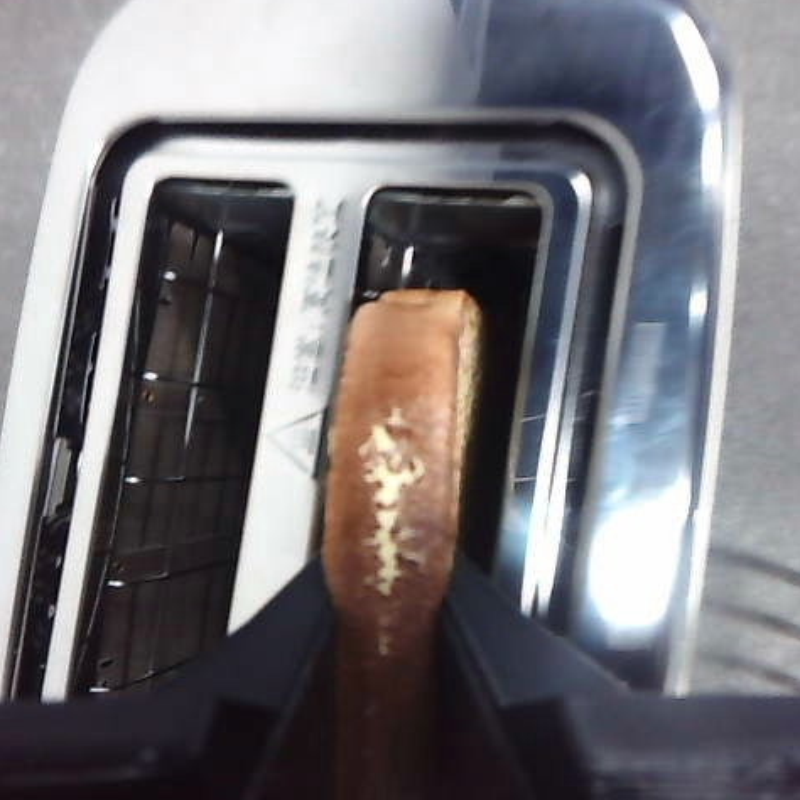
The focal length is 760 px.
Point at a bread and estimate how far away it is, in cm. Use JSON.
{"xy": [400, 444], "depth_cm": 9.5}
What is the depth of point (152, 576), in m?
0.199
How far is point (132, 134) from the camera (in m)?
0.184
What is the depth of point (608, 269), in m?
0.140
